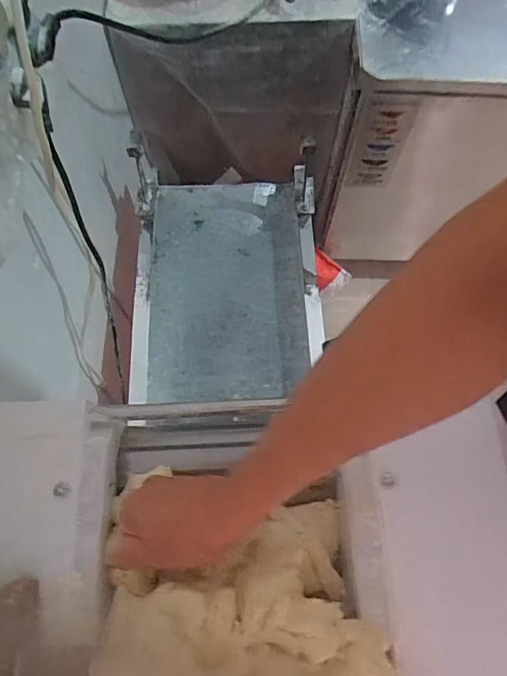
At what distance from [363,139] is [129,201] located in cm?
53.4

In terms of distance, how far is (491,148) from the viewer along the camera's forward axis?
1131 millimetres

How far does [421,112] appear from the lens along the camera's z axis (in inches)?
37.75

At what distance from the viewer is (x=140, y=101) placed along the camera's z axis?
3.559 feet

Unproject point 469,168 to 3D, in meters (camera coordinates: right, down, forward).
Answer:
(0.542, -0.426, 1.196)

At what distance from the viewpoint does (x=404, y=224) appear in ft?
4.619

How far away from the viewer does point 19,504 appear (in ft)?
1.357

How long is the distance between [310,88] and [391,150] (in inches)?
9.14

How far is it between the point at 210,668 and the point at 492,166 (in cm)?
123.8

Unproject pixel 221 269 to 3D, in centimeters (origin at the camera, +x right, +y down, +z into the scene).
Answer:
(-6.8, -14.7, 102.1)

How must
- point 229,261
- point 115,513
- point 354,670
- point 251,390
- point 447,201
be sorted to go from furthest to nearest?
point 447,201
point 229,261
point 251,390
point 115,513
point 354,670

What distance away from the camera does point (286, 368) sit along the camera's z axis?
3.062ft

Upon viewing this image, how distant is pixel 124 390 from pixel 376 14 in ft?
2.804

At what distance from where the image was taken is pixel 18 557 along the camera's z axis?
0.394 meters

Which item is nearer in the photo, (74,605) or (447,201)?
(74,605)

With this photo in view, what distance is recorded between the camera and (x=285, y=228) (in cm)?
106.7

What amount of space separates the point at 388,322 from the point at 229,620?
10.32 inches

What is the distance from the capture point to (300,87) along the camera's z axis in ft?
3.546

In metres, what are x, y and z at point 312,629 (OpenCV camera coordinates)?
(0.043, 0.213, 0.348)

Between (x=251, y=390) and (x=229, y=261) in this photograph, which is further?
(x=229, y=261)

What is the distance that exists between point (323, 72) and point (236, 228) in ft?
1.282

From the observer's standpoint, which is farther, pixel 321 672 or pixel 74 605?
pixel 74 605

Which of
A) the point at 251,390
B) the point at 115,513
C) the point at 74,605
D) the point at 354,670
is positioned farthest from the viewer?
the point at 251,390
